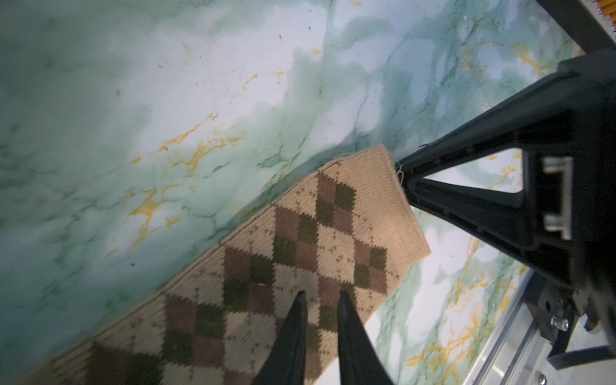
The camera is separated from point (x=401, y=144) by 14.0 cm.
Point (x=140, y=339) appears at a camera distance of 8.2 cm.
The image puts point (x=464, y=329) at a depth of 16.2 cm.
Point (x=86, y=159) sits 8.2 cm from the camera.
